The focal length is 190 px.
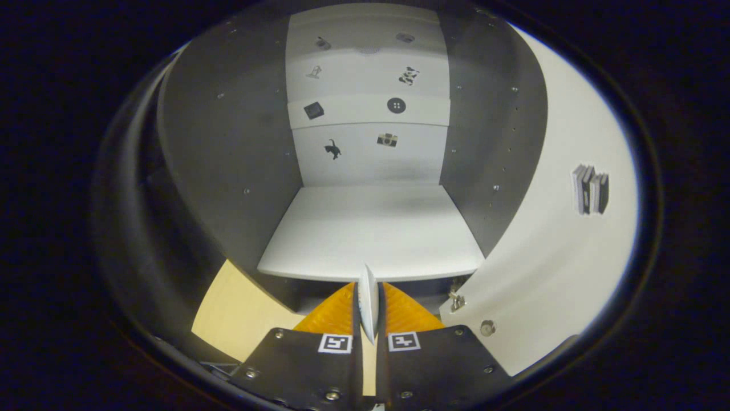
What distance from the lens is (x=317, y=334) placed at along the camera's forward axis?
0.067 meters

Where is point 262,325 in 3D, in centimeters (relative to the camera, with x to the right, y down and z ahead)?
(-31.6, 38.4, 38.9)

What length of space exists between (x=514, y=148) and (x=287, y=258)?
1.175 feet

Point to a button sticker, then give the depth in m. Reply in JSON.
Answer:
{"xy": [396, 105], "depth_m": 0.320}

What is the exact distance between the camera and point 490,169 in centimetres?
22.0

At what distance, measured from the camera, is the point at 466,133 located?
0.273 meters

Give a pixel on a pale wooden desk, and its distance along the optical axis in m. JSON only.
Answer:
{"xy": [233, 317], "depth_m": 0.394}

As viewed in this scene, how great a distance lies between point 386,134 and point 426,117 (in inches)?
3.85

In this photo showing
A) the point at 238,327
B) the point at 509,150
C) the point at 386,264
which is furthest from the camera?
the point at 238,327

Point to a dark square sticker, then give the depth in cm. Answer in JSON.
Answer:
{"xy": [313, 110], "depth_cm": 32.2}

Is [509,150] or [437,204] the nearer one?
[509,150]

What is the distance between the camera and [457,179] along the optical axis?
1.120 feet

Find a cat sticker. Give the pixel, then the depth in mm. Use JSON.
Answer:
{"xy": [333, 149], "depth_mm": 386}

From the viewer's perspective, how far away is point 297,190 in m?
0.413

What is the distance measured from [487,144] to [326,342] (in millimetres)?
306

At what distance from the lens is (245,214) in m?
0.223

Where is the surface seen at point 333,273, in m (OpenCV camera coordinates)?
(-0.049, 0.097, 0.245)

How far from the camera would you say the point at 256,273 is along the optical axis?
0.237 metres

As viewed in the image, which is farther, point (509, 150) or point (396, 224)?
point (396, 224)

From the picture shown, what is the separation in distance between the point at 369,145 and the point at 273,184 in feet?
0.720

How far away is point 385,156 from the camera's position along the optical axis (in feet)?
1.309
